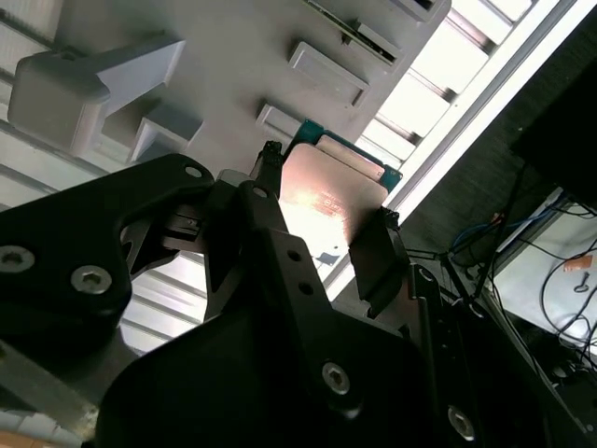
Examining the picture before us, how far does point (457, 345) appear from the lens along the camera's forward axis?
88 millimetres

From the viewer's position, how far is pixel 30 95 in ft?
0.44

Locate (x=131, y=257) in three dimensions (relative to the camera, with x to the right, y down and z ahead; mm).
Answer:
(-41, 9, 92)

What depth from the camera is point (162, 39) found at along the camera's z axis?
0.23 metres

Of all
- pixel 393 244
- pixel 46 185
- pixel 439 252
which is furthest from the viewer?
pixel 439 252

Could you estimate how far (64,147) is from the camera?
143mm

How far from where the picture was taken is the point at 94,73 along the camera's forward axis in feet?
0.48

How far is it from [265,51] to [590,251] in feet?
4.63

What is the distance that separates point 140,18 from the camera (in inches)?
9.56

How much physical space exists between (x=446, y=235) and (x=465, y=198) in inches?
6.36

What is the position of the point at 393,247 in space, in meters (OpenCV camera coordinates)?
(0.034, 0.009, 0.130)

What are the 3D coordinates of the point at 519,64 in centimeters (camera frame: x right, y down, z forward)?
(16.0, -11.4, 26.4)

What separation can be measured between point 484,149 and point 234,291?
4.201 feet

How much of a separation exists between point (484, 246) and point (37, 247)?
1429 millimetres

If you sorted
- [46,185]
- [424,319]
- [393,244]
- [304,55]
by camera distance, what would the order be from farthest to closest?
[46,185] → [304,55] → [393,244] → [424,319]

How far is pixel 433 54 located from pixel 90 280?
0.886 feet

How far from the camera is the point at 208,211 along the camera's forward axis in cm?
10.3

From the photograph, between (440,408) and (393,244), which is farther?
(393,244)

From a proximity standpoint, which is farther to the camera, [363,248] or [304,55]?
[304,55]

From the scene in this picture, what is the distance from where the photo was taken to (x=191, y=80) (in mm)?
263

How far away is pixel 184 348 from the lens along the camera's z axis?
0.209ft

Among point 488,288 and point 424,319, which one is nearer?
point 424,319
